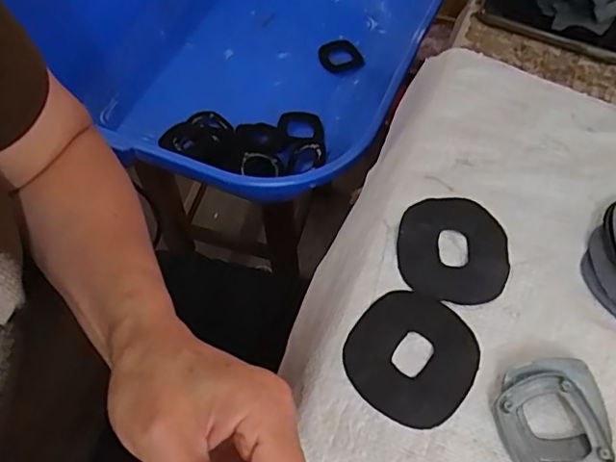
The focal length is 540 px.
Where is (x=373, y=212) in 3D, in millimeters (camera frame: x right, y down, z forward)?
(49, -14, 397)

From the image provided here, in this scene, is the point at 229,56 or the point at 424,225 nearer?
the point at 424,225

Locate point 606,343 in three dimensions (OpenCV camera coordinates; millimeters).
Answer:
(195, 73, 350)

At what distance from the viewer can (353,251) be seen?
1.281 feet

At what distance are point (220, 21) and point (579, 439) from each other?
30.67 inches

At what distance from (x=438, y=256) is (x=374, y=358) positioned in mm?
88

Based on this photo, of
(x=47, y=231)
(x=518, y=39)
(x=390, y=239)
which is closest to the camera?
(x=47, y=231)

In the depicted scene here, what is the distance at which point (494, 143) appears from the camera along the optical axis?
1.402 ft

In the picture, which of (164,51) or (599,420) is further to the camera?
(164,51)

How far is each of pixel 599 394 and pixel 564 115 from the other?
0.24m

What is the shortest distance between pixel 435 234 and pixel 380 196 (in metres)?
0.05

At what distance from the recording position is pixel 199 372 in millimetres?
223

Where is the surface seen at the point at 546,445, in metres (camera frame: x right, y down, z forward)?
(0.140, 0.126, 0.314)

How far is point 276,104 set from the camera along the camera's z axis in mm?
821

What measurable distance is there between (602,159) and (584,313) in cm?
14.2

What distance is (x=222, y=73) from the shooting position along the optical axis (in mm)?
839

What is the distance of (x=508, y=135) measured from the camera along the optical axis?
43.3 cm

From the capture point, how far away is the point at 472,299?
0.36 metres

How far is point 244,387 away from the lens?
0.720 ft

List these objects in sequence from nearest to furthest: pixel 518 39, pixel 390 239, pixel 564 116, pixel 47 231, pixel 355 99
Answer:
pixel 47 231
pixel 390 239
pixel 564 116
pixel 518 39
pixel 355 99

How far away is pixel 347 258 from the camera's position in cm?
39.0

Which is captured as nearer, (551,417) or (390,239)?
(551,417)

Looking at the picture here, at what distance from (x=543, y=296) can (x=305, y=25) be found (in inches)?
26.15
